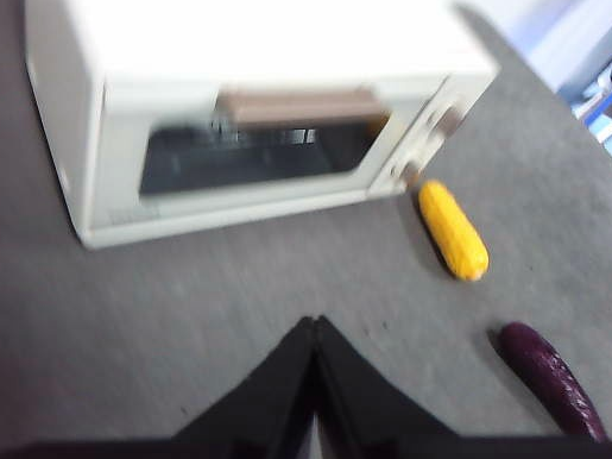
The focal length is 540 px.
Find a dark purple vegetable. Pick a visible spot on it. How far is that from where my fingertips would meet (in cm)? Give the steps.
Where the fingertips would meet: at (317, 355), depth ≈ 12.3 cm
Dark purple vegetable: at (527, 352), depth ≈ 54.5 cm
Ahead = object depth - fingertip depth = 54.5 - 12.3 = 42.2 cm
Right of the fingertips ≈ 21.4 cm
Down from the fingertips ≈ 9.8 cm
Distance = sqrt(ahead^2 + right^2 + down^2) = sqrt(42.2^2 + 21.4^2 + 9.8^2) = 48.3 cm
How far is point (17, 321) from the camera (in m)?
0.417
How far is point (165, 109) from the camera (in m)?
0.359
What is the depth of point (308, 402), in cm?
11.0
